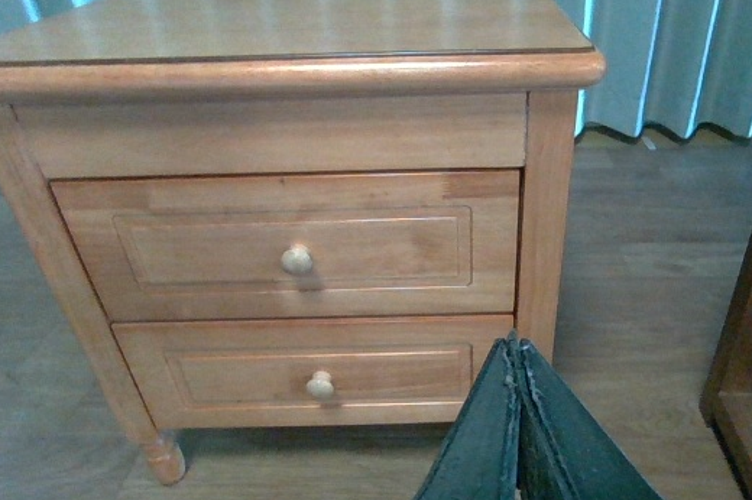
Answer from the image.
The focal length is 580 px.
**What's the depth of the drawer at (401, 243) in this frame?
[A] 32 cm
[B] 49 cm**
B

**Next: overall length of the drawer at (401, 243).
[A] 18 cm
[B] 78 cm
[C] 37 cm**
C

